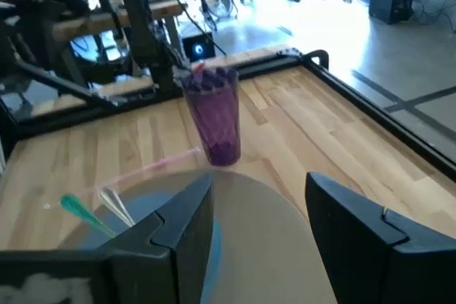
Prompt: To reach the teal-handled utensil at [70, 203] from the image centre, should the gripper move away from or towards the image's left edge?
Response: Towards.

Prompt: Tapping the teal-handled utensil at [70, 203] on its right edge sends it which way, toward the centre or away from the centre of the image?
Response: Away from the centre.

